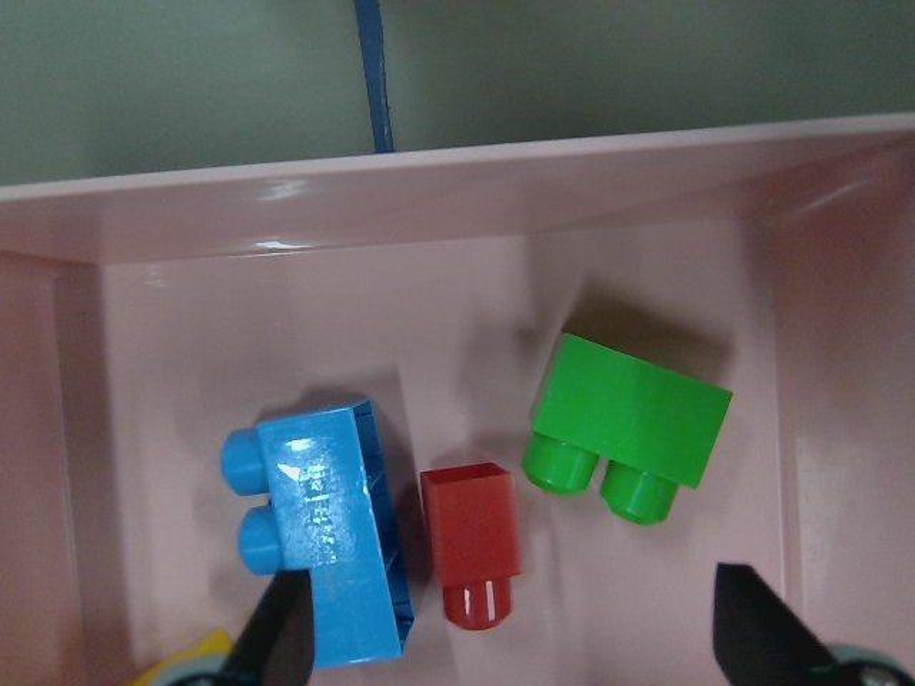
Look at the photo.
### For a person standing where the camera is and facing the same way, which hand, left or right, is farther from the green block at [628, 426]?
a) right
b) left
b

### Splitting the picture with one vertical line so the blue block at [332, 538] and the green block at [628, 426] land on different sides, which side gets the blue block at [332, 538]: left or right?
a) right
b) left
b

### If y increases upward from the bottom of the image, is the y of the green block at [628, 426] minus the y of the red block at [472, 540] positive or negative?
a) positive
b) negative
a

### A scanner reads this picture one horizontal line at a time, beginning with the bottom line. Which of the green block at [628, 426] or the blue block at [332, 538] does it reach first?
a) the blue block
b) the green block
a

